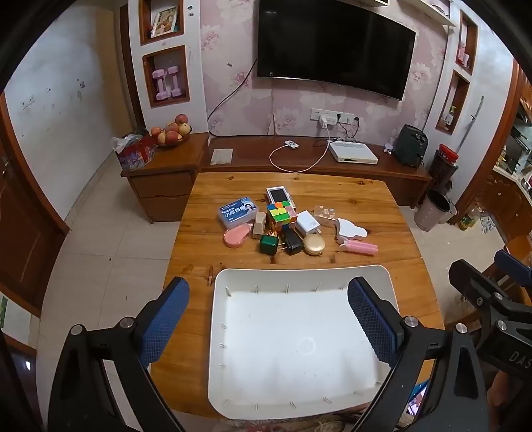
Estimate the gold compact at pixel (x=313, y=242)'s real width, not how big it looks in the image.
about 2.0 in
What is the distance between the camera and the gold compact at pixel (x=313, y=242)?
about 17.7 in
